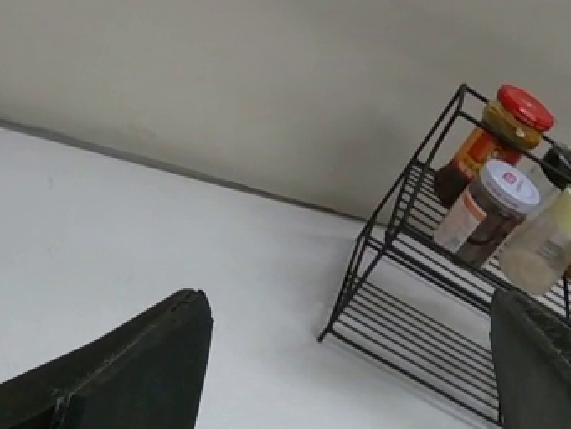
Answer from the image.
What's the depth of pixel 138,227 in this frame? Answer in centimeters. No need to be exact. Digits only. 68
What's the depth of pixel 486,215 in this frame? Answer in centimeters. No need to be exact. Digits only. 57
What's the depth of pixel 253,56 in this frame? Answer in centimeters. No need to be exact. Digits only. 73
